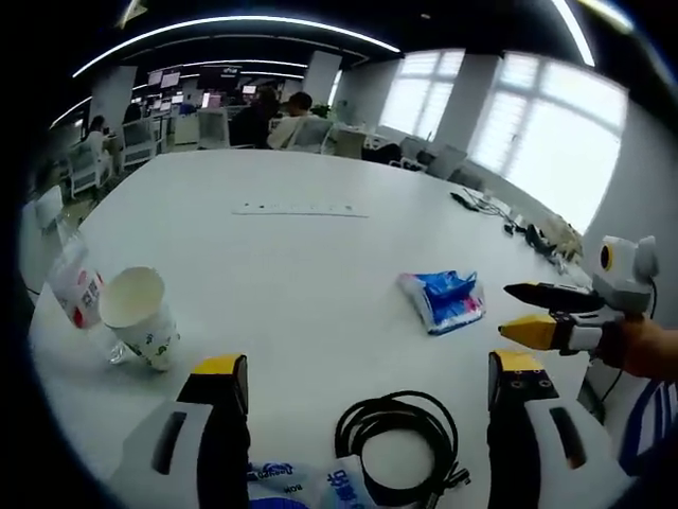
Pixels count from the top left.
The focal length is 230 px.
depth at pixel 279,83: 4.16 metres.
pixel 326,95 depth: 4.39 metres.
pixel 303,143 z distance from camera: 1.82 metres.
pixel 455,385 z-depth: 0.22 metres.
